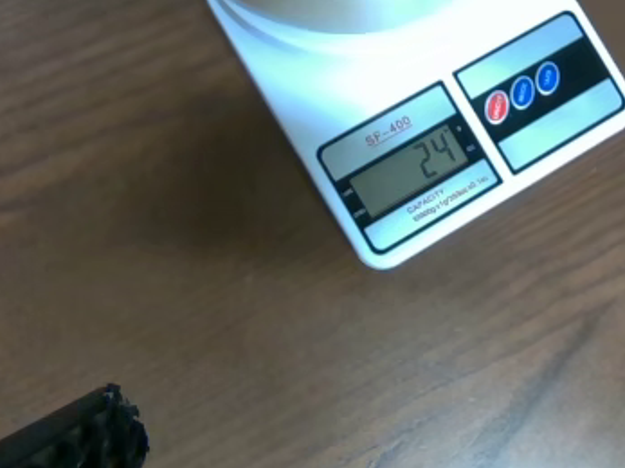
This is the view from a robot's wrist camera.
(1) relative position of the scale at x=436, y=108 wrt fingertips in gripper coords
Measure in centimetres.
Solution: right by 1.7 cm, then up by 0.2 cm, then forward by 19.2 cm
